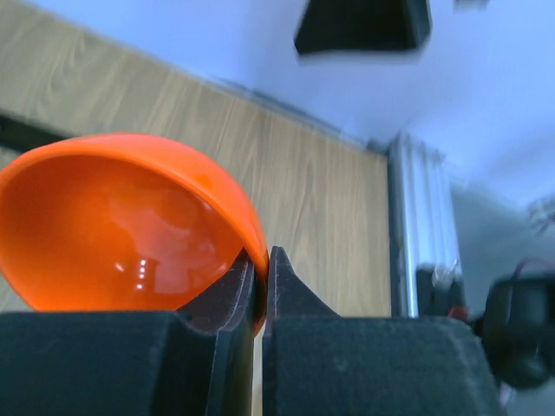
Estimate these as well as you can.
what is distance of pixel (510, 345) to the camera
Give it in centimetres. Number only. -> 28.2
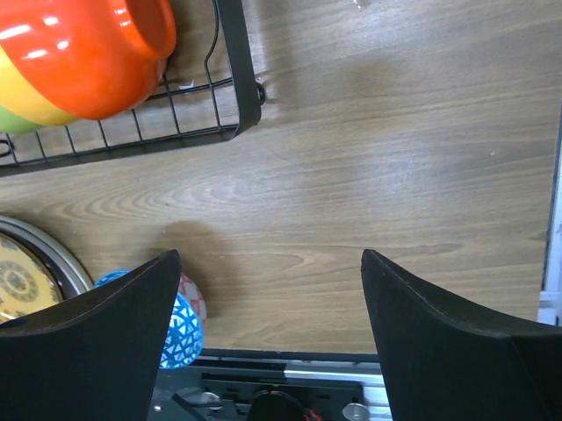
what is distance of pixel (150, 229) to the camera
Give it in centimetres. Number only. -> 35.3
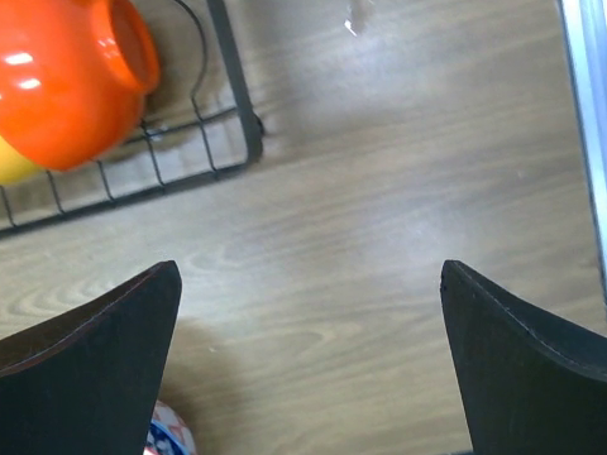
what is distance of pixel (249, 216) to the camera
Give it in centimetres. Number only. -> 34.5
